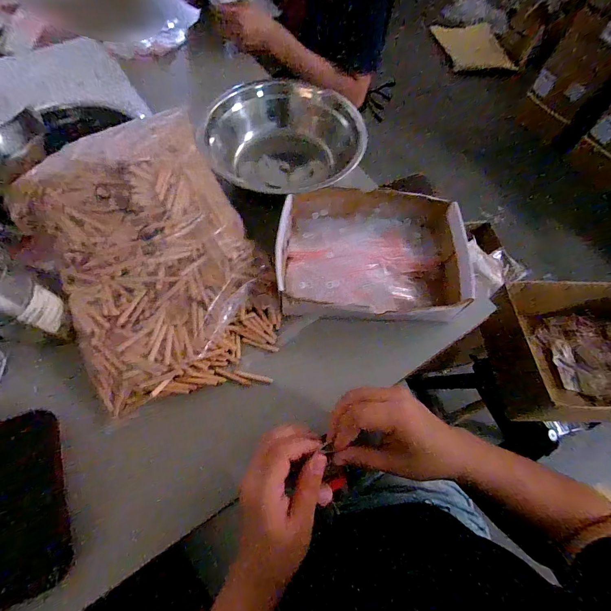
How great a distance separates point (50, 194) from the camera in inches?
13.33

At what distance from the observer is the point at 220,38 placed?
65.2cm

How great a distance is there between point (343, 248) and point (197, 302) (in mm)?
212

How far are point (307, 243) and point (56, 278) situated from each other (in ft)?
1.01

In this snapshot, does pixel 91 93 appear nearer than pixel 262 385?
No

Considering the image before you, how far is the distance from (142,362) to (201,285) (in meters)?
0.11

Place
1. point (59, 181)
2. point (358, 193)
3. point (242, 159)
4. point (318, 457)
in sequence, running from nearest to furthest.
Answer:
point (318, 457) → point (59, 181) → point (358, 193) → point (242, 159)

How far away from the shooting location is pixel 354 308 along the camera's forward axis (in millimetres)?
414

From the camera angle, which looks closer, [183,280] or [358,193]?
[183,280]

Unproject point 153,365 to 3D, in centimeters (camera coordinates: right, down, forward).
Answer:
(-17.5, 6.9, 36.1)

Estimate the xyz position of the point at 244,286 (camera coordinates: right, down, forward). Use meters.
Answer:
(-0.079, -0.025, 0.405)

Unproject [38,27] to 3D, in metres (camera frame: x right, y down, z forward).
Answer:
(-0.557, -0.581, 0.656)

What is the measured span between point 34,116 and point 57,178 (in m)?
0.12

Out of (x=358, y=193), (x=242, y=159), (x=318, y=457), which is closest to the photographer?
(x=318, y=457)

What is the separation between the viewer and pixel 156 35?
667mm

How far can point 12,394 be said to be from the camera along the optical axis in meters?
0.37

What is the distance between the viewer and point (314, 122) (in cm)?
51.1

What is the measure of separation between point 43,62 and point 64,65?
1.82 inches

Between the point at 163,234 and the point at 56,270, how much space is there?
0.12m

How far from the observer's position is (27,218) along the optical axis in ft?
1.12

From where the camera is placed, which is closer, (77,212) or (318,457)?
(318,457)

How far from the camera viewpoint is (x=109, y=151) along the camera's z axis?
0.36 metres

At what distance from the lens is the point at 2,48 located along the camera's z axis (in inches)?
24.43
